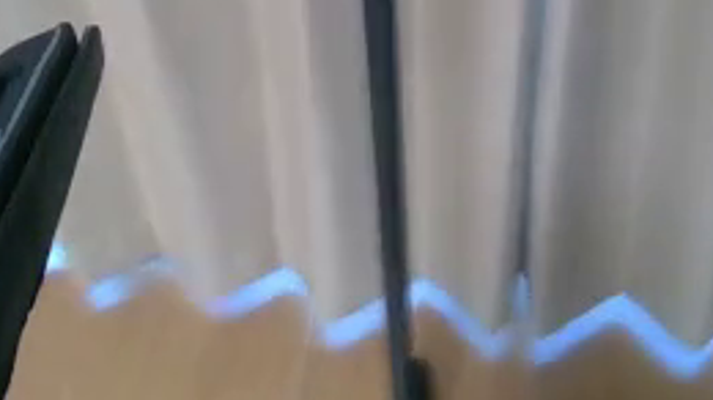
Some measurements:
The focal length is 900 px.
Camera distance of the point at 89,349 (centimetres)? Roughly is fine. The camera sees the point at 89,349 at a depth of 119 centimetres.
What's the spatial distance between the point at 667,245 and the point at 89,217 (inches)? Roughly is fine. Going straight from the point at 667,245 to the point at 89,217 covers 26 inches.
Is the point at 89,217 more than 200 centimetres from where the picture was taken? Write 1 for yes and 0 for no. 0
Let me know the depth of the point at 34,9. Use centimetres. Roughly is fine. Looking through the camera, the point at 34,9 is about 85 centimetres away.
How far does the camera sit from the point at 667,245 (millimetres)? The point at 667,245 lies at roughly 930 millimetres from the camera.
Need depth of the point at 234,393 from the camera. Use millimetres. In this image, the depth of the point at 234,393 is roughly 1126 millimetres.
